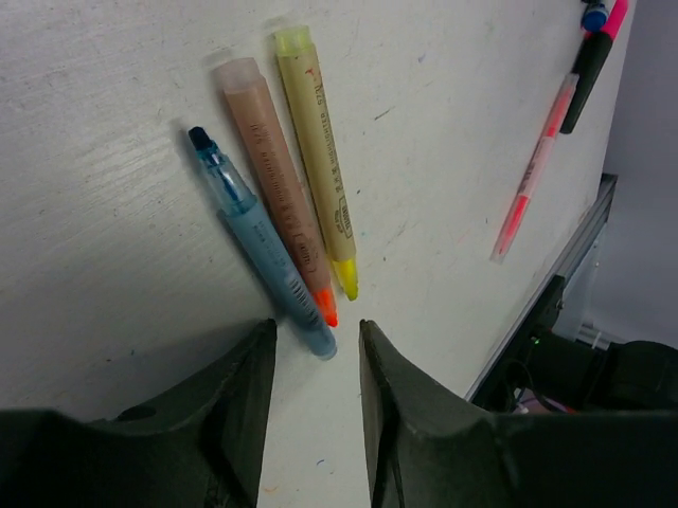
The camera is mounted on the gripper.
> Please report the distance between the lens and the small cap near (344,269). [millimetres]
164
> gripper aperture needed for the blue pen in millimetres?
11
